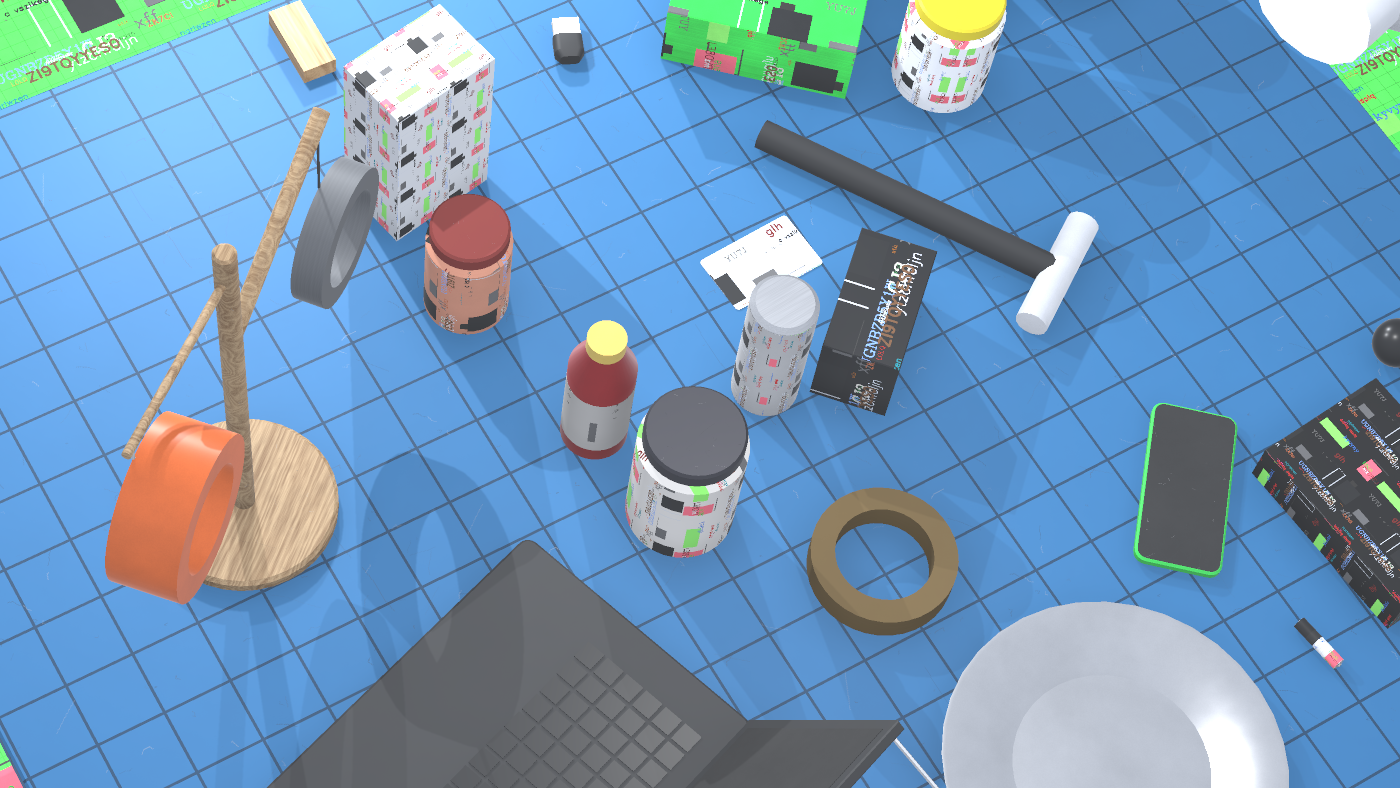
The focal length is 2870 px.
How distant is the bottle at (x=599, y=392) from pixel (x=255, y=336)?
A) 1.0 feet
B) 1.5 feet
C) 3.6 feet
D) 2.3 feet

A

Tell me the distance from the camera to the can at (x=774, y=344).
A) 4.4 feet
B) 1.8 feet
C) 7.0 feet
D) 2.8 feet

C

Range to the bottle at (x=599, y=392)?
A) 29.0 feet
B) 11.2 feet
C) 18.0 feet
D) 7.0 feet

D

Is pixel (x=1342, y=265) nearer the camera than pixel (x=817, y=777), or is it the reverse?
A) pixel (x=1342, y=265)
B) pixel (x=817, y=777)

B

